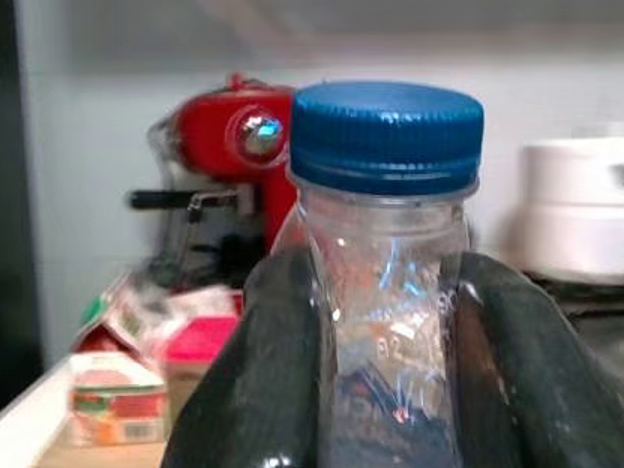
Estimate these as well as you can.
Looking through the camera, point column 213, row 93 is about 71.7 cm away.
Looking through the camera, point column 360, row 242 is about 9.0 cm away.
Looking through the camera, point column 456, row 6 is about 88.4 cm away.
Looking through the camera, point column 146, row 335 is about 45.6 cm away.
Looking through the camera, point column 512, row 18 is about 88.6 cm away.
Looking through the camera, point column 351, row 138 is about 8.3 cm away.
